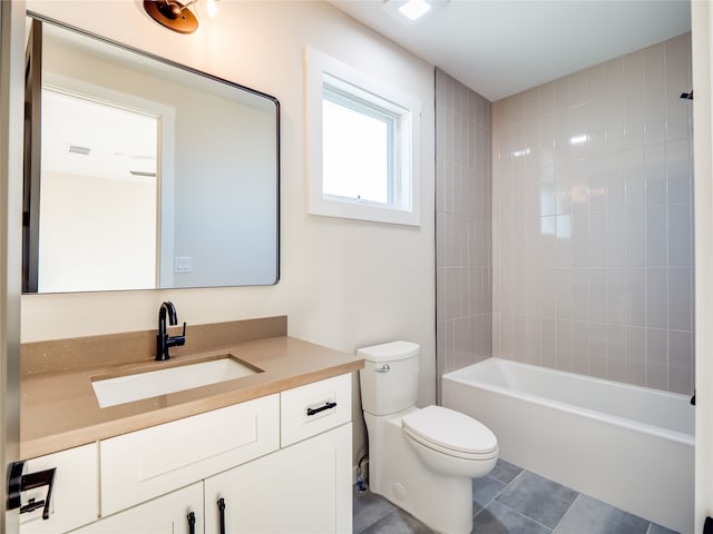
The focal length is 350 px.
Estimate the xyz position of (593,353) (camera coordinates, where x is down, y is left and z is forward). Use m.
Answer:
(0.61, -1.66, 2.47)

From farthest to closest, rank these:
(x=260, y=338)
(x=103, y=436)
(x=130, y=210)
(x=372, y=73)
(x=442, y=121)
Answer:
(x=442, y=121) → (x=372, y=73) → (x=260, y=338) → (x=130, y=210) → (x=103, y=436)

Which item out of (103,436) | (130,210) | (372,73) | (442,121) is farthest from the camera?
(442,121)

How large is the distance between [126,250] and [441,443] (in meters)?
1.45

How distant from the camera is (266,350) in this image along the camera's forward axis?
4.39 ft

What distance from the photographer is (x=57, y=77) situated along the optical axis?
110cm

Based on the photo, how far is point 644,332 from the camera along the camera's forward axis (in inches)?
88.6

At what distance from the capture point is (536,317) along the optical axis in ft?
9.04

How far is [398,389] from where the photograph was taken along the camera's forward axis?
1.87m

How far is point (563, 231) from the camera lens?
2.60 metres

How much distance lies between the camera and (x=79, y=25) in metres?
1.14

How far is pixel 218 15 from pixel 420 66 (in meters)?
1.37

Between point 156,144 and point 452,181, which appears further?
point 452,181

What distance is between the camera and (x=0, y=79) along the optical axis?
329 mm

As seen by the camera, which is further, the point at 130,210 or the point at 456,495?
the point at 456,495

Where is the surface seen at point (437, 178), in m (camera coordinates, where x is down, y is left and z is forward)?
(-0.61, -0.56, 2.44)

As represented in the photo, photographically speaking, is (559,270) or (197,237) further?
(559,270)

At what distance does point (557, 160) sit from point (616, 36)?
79cm

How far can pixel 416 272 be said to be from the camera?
2299 mm

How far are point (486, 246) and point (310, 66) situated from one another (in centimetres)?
196

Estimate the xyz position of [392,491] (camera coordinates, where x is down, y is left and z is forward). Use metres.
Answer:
(1.15, -0.19, 1.81)

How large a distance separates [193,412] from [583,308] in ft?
8.58

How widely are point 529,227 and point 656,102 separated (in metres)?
1.05
